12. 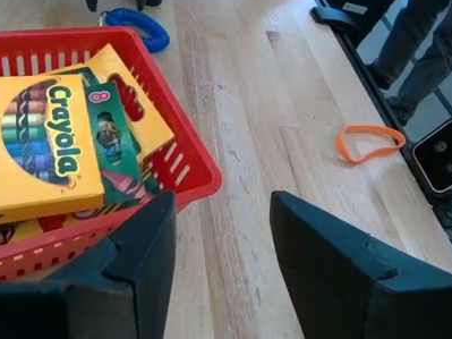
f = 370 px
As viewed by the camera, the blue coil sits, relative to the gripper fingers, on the left.
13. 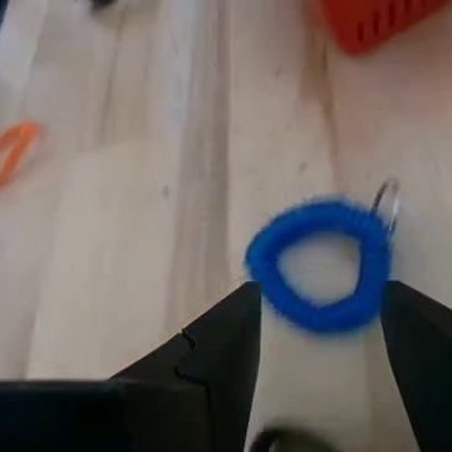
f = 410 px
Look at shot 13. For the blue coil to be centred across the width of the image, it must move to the left.
